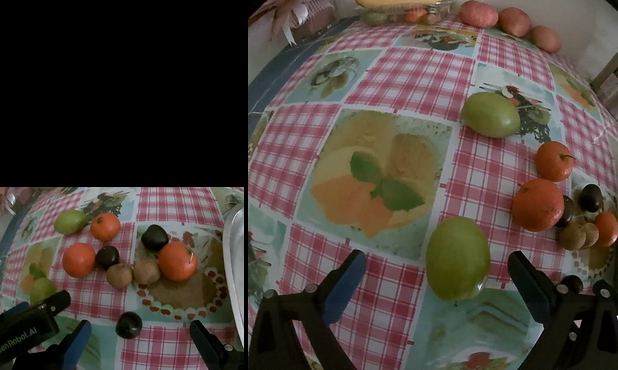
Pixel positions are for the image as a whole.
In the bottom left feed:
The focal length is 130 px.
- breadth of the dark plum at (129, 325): 0.9 inches
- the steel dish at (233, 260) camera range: 4.6 inches
